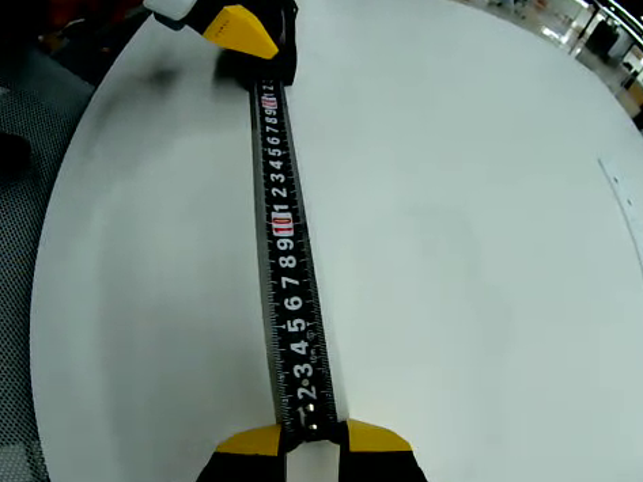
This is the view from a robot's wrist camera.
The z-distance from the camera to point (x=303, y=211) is 5.5 inches.
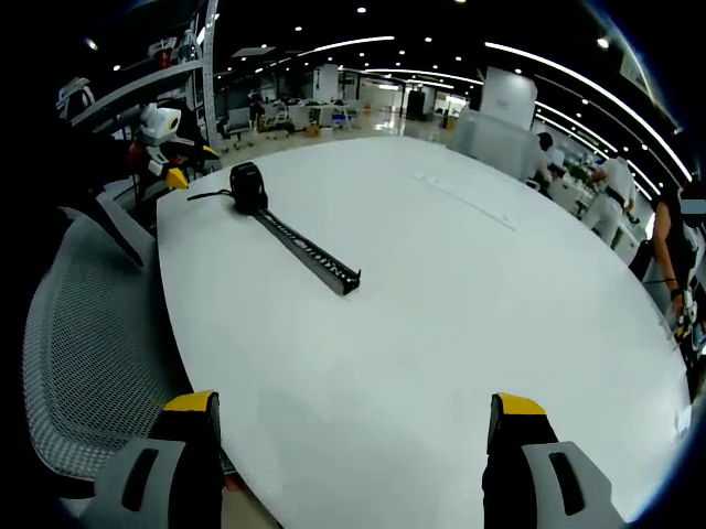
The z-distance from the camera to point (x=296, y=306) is 9.3 inches.
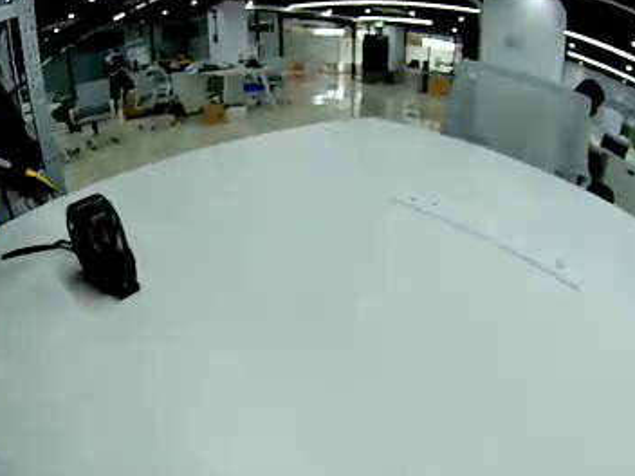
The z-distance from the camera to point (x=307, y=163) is 24.9 inches.
